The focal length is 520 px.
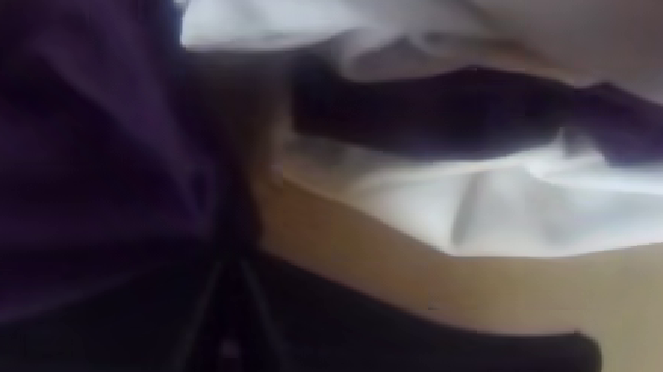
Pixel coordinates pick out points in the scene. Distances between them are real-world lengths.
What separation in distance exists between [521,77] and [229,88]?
82 millimetres

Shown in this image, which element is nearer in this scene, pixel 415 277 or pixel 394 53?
pixel 394 53

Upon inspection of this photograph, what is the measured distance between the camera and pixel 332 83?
0.424 ft

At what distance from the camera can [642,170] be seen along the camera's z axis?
0.14 meters

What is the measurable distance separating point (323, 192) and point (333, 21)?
0.228 feet

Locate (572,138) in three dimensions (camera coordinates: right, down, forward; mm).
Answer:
(66, -11, 130)

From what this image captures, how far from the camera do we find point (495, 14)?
8.8 centimetres

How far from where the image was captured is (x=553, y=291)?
5.96 inches

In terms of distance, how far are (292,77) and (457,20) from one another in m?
0.06

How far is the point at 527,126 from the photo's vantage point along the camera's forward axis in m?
0.12

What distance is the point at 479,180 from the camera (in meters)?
0.14

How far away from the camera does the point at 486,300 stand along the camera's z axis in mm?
151

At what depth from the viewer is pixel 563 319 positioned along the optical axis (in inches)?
5.94

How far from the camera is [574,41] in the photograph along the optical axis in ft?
0.30

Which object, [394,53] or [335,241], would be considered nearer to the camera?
[394,53]

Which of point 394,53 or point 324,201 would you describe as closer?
point 394,53

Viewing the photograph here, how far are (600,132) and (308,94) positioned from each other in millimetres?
81

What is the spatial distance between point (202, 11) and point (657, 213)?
0.478ft

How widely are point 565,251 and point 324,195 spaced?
3.02 inches

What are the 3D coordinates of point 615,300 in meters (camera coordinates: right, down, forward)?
(0.095, 0.039, 0.151)

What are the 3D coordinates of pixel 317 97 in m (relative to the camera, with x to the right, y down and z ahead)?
(-0.004, -0.023, 0.134)
